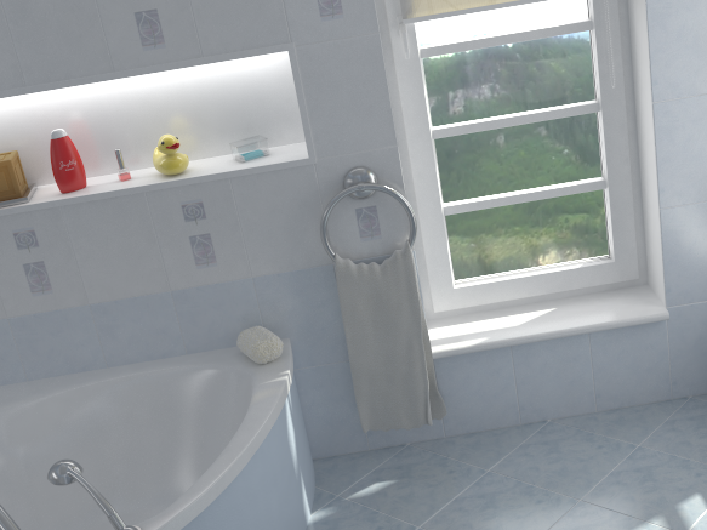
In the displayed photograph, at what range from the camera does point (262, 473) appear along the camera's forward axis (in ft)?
9.48

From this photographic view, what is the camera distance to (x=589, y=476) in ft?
10.4

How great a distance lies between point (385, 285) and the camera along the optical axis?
325cm

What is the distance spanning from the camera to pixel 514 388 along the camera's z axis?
136 inches

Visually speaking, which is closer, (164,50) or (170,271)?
(164,50)

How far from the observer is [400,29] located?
126 inches

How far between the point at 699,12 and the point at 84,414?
217 centimetres

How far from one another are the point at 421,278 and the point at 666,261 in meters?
0.79

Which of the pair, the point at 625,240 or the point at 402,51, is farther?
the point at 625,240

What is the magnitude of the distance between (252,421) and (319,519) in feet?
1.59

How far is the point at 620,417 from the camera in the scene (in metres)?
3.44

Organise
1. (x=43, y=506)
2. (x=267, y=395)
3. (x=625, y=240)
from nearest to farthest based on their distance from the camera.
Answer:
1. (x=267, y=395)
2. (x=43, y=506)
3. (x=625, y=240)

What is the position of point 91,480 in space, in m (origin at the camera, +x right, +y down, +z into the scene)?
(-0.79, 0.66, 3.30)

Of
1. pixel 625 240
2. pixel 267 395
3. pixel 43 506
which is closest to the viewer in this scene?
pixel 267 395

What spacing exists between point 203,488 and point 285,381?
0.54 m

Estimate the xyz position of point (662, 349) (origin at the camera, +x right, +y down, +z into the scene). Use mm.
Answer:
(999, 274, 3425)

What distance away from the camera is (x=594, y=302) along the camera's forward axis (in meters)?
3.50

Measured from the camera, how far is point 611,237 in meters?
3.49

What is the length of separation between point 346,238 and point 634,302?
972 millimetres

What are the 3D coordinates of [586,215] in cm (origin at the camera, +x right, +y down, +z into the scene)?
(76, -16, 348)

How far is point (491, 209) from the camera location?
3.46 m

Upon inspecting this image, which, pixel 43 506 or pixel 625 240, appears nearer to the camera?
pixel 43 506

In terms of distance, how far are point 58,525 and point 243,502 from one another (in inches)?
30.4
